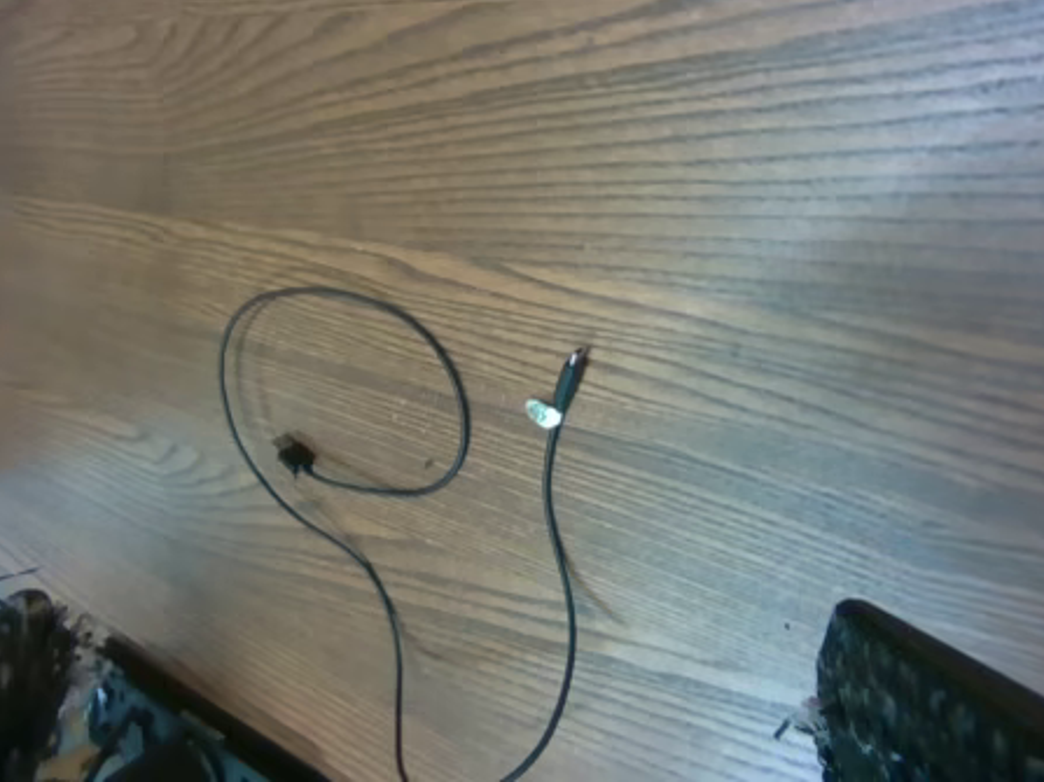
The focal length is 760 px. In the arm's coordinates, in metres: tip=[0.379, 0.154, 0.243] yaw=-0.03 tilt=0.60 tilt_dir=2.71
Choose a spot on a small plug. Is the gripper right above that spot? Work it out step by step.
Small plug: pixel (293, 454)
Where the gripper would land: (796, 341)
Gap right in the picture ≈ -0.283 m
Gap up in the picture ≈ -0.102 m
Picture right, in the arm's axes = (cos(yaw), sin(yaw)) = (cos(-0.03), sin(-0.03)) = (1.000, -0.030)
Picture up, in the arm's axes = (-sin(yaw), cos(yaw)) = (0.030, 1.000)
Move = gap right × picture right + gap up × picture up = -0.283 × (1.000, -0.030) + (-0.102) × (0.030, 1.000) = (-0.286, -0.094) m
New position = tip + move = (0.379, 0.154) + (-0.286, -0.094) = (0.093, 0.060) m
Distance to move = √((-0.286)² + (-0.094)²) = 0.301 m
Lined up (within 0.02 m)? 0.301 ≥ 0.02, so no
